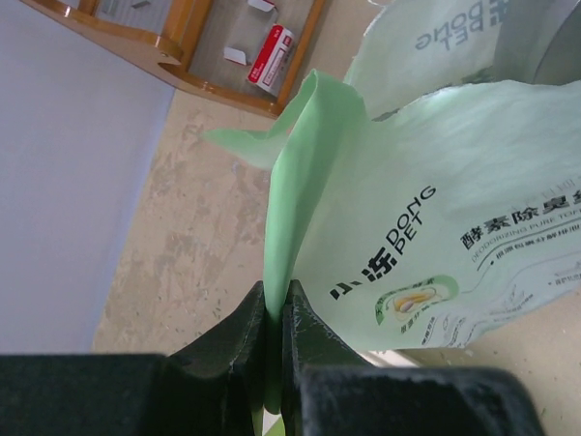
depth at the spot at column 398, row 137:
144 mm
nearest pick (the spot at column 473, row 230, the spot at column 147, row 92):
the spot at column 473, row 230
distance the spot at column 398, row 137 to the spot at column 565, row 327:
298 mm
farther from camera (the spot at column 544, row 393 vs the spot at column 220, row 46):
the spot at column 220, row 46
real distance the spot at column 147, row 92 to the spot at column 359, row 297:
467 mm
